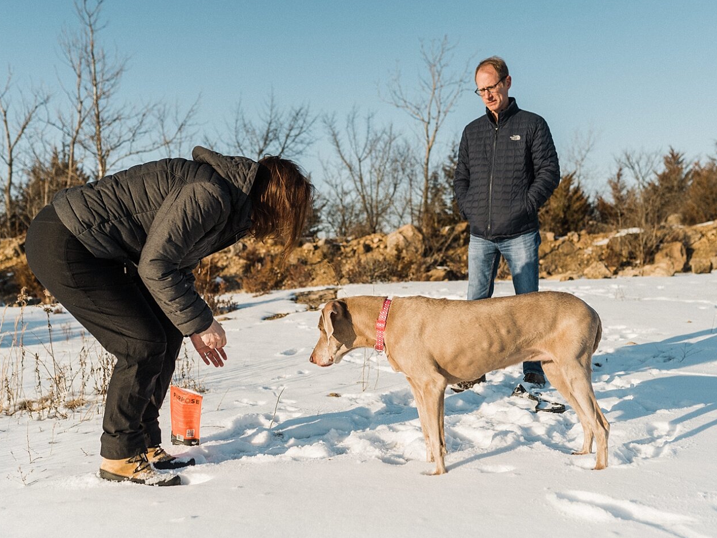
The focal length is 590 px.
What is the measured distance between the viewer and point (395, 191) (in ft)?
80.8

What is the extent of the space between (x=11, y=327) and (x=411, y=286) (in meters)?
6.77

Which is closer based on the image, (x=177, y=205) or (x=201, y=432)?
(x=177, y=205)

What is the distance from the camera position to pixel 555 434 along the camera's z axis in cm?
400

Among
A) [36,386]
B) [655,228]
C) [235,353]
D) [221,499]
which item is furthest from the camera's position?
[655,228]

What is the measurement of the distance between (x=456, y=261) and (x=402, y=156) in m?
9.09

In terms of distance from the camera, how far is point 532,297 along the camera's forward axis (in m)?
3.81

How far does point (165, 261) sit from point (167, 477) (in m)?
1.14

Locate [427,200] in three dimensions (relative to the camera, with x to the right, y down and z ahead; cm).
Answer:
(257, -254, 2209)

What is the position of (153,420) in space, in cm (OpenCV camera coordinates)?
(-124, 92, 365)

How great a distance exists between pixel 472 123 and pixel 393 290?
566 cm

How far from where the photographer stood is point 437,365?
3.68m

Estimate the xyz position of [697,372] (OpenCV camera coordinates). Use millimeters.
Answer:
(3320, 1011, 5661)

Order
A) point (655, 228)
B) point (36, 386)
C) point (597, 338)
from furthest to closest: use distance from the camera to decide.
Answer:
point (655, 228) → point (36, 386) → point (597, 338)

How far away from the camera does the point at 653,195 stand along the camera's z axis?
20.7 m

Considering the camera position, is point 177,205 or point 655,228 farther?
point 655,228

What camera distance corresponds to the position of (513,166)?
521cm

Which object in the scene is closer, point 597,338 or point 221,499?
point 221,499

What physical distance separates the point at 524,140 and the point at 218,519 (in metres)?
3.99

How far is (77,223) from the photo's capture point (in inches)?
121

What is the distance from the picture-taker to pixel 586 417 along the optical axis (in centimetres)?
354

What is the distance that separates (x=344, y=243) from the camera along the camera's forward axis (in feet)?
67.3

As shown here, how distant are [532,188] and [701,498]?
301 cm
